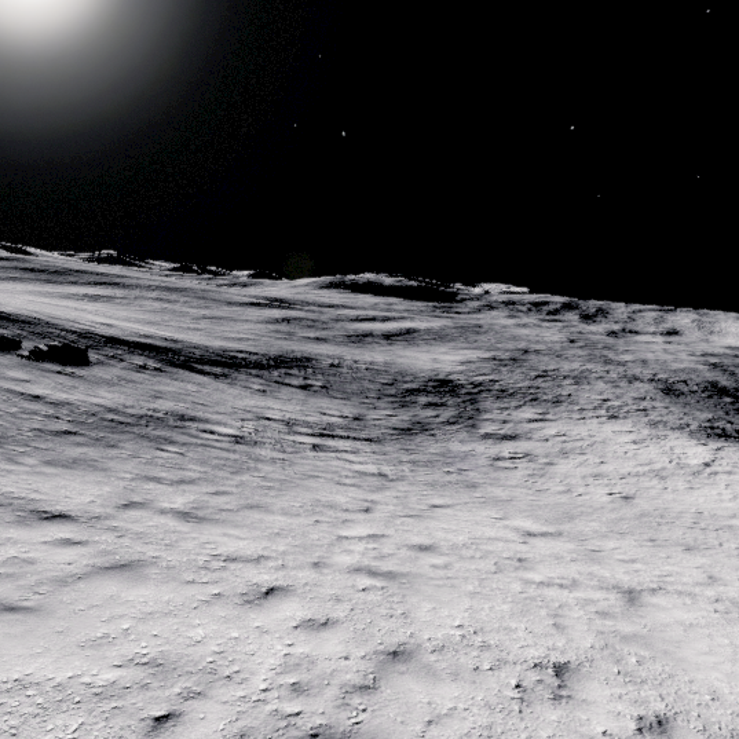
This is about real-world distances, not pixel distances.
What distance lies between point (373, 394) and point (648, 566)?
22890mm

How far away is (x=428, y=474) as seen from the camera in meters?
18.0

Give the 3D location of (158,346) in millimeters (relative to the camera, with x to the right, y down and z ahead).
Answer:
(-15207, -1707, 31879)

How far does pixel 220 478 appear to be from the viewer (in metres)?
12.4

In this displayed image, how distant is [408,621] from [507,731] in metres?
2.10

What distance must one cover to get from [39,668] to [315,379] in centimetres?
2947

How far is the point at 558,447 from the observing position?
24.9m

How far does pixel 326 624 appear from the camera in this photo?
6184 mm

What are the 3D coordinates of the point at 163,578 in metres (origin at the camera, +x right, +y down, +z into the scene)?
(-2.98, 3.02, 6.52)

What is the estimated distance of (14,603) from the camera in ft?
17.2

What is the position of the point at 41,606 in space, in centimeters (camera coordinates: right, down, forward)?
(-384, 277, 532)

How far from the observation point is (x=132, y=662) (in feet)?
15.5

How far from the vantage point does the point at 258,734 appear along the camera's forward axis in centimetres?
413

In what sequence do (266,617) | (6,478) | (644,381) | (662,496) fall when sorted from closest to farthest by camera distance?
(266,617) < (6,478) < (662,496) < (644,381)

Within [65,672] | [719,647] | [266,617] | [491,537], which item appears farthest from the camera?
[491,537]

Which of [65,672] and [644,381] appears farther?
[644,381]

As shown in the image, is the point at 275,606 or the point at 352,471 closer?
the point at 275,606

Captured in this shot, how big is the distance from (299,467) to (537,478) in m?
10.5

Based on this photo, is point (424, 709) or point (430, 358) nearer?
point (424, 709)

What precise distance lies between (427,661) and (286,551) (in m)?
3.60

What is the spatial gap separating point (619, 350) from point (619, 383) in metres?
26.3

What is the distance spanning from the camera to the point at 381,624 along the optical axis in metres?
6.42

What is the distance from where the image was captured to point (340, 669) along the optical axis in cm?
525
